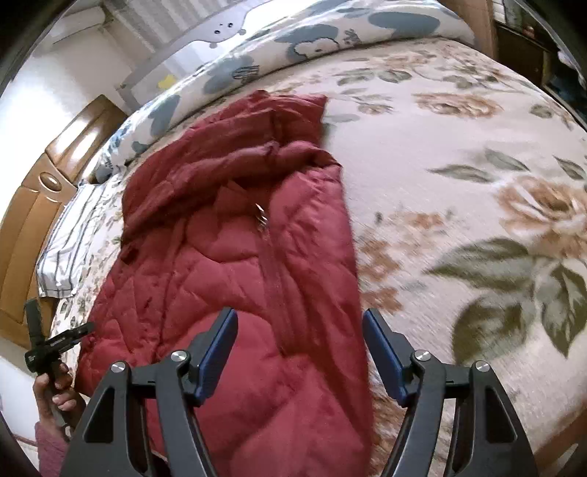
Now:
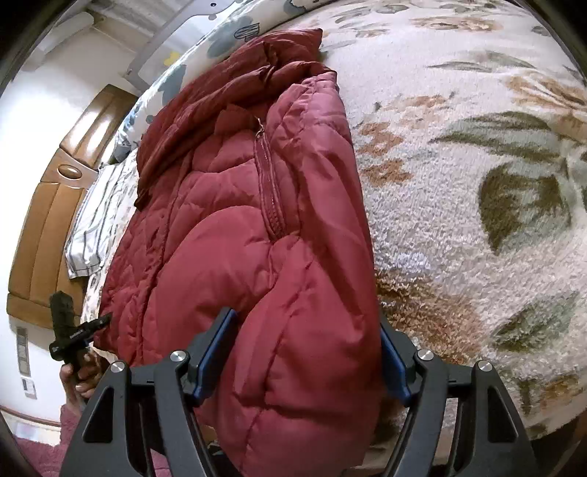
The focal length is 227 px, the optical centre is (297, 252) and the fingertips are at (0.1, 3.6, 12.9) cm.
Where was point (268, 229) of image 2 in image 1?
[280, 346]
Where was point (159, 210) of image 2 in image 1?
[150, 275]
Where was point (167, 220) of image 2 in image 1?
[164, 297]
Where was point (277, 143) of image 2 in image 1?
[285, 254]
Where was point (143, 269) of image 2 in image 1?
[136, 337]
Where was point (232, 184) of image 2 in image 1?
[238, 287]
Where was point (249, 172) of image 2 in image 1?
[255, 277]
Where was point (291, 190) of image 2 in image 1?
[303, 318]
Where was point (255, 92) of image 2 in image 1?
[258, 173]
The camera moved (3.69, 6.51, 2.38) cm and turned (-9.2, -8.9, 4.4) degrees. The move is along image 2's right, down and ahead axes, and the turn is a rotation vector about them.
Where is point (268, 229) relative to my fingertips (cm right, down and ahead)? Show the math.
Same point in image 1: (280, 346)
Lens distortion: too large to triangulate
Depth by eye ≈ 14.2 cm
Right of the camera = (x - centre x) × depth / focal length = (268 - 297) × 14.2 / 227 = -1.8 cm
Down from the camera = (y - centre y) × depth / focal length = (229 - 252) × 14.2 / 227 = -1.4 cm
Offset = (right, down, depth) - fingertips = (-1.8, -1.4, 14.2) - (0.1, 3.6, 12.9) = (-1.9, -5.0, 1.3) cm
Would the fingertips close on that exact spot? no
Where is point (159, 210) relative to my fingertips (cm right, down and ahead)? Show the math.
Same point in image 1: (150, 275)
Lens distortion: too large to triangulate
Depth by eye ≈ 27.9 cm
Right of the camera ≈ -20.0 cm
Down from the camera ≈ -6.1 cm
Offset = (right, down, depth) - fingertips = (-20.0, -6.1, 27.9) - (0.1, 3.6, 12.9) = (-20.1, -9.7, 15.0) cm
Would the fingertips close on that exact spot? no
